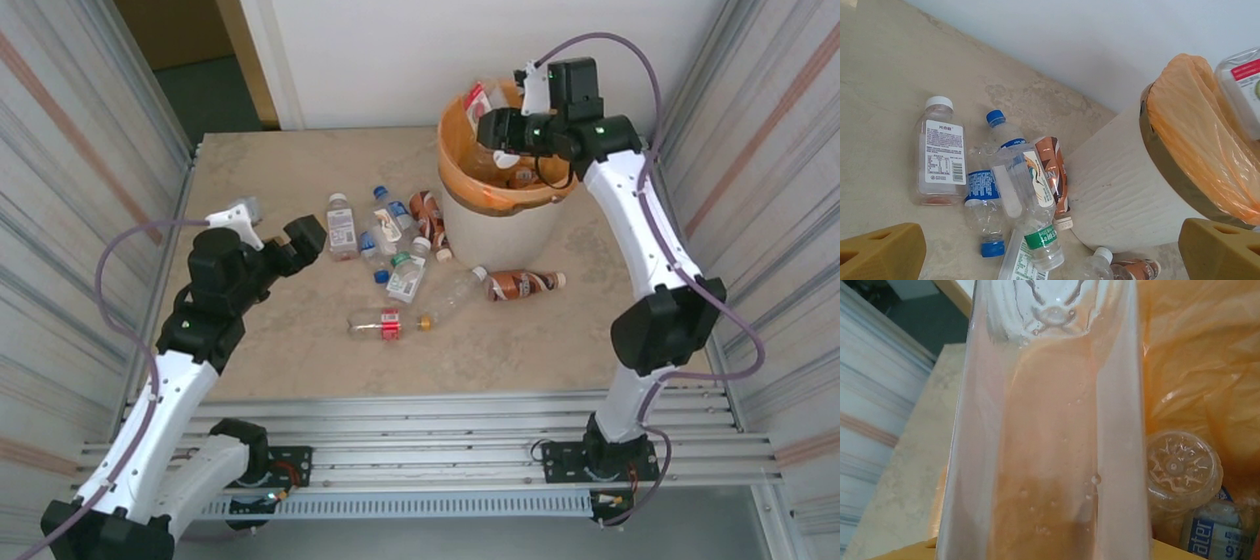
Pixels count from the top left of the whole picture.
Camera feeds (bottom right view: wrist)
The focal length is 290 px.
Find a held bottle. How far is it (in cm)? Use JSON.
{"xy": [1046, 471], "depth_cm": 5.9}
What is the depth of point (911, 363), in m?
0.803
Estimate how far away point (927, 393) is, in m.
0.758
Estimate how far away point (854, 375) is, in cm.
69.3
